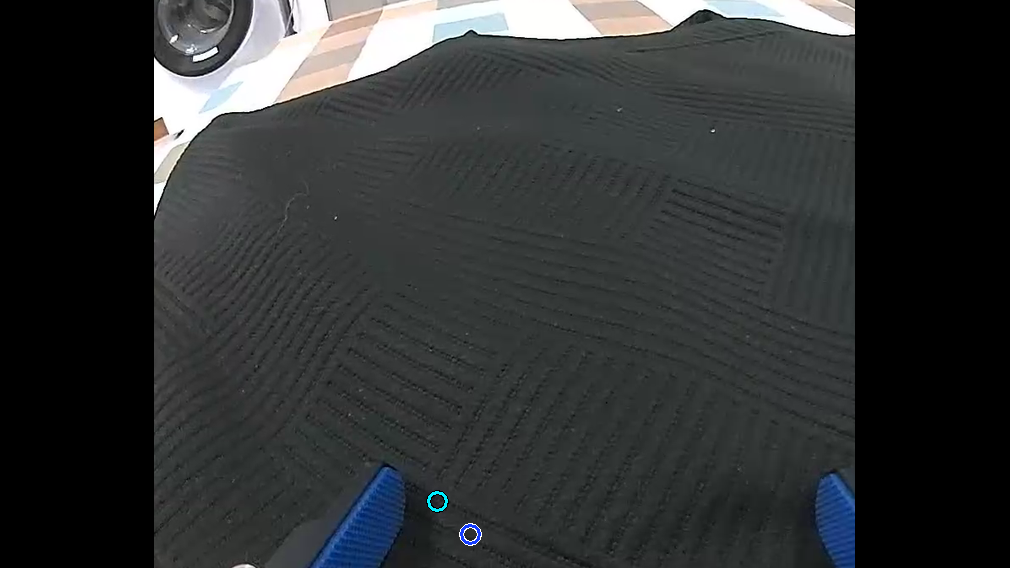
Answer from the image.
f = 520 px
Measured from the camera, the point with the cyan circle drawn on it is 12 centimetres away.
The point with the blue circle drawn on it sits 11 centimetres from the camera.
